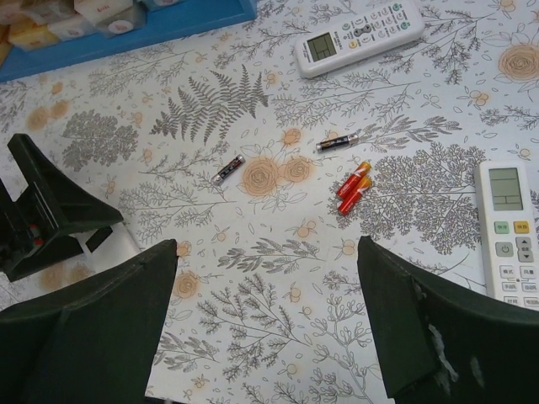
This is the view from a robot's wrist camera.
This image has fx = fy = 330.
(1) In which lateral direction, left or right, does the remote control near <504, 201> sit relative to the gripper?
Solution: right
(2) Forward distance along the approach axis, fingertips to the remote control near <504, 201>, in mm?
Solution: 99
